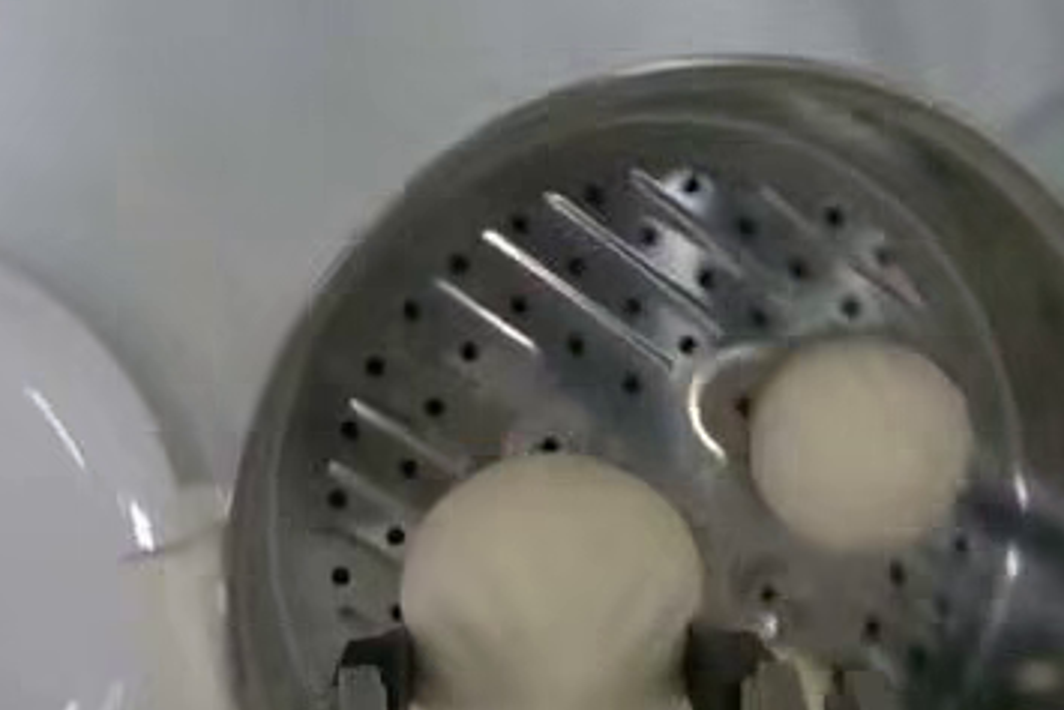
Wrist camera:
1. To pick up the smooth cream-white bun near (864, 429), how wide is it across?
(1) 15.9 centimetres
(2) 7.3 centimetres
2
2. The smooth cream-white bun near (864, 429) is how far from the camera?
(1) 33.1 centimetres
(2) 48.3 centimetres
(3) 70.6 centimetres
1
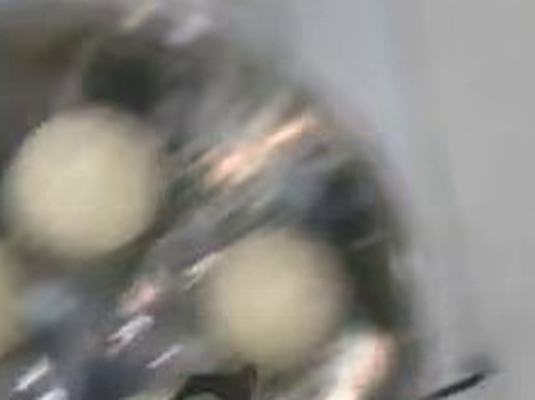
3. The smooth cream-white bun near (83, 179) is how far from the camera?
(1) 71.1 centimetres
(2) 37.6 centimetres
2
